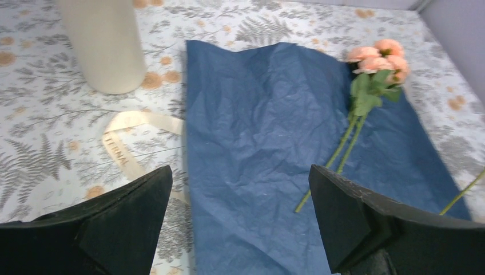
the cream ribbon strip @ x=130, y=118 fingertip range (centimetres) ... 29
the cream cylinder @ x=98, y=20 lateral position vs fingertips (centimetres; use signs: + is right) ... -17
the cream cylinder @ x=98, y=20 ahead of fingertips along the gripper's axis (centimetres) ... 21
